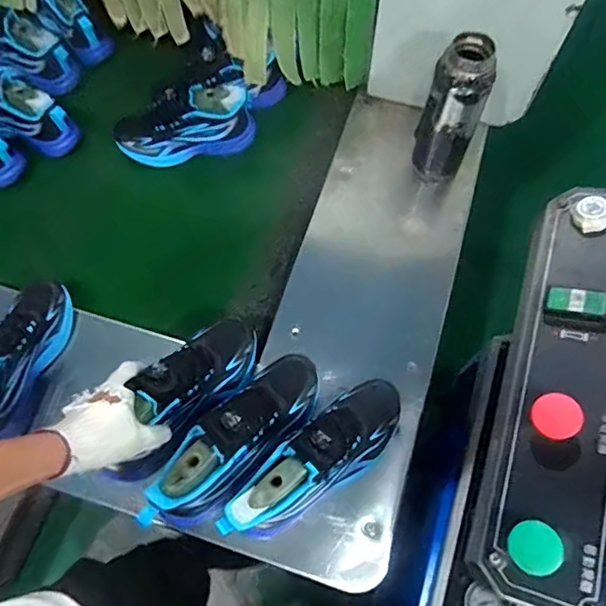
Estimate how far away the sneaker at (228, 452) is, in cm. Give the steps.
Opposite edges: (144, 519), (307, 356)
Physical size parallel to the image plane ≈ 28.1 cm
Size in the image = √((307 - 144)² + (519 - 356)²) = 231 px
Focal length ≈ 540 px
Depth = focal length · physical size / size in the image = 540 · 28.1 / 231 = 65.7 cm
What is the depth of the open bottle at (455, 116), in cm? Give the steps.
Opposite edges: (478, 32), (429, 181)
Physical size parallel to the image plane ≈ 23.5 cm
Size in the image = √((478 - 429)² + (181 - 32)²) = 157 px
Depth = focal length · physical size / size in the image = 540 · 23.5 / 157 = 80.8 cm
